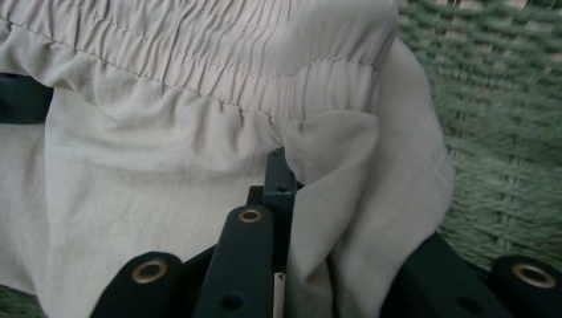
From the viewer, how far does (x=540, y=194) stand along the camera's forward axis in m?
0.13

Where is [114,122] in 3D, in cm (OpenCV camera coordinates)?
(-8.1, -1.8, 14.0)

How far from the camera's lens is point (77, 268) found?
0.13m

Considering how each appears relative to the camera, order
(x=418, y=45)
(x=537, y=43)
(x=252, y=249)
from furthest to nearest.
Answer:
(x=418, y=45) → (x=537, y=43) → (x=252, y=249)

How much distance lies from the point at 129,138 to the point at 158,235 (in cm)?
5.1

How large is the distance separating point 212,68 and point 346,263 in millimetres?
111

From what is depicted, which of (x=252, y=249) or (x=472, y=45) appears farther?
(x=472, y=45)

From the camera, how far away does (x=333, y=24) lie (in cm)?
7.8

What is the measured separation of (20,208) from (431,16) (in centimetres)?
22.8

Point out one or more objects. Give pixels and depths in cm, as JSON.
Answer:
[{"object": "elastic waistband", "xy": [219, 53], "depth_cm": 14.1}]

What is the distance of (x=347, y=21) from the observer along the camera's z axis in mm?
75

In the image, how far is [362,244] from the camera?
0.06m

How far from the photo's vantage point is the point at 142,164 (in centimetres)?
12.7

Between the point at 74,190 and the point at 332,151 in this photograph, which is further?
the point at 74,190

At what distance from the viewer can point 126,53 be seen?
0.449ft

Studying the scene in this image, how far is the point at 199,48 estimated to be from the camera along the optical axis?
0.14 meters

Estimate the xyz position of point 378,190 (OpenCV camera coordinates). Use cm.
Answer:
(2.2, 0.7, 6.4)

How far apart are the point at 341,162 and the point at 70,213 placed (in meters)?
0.14
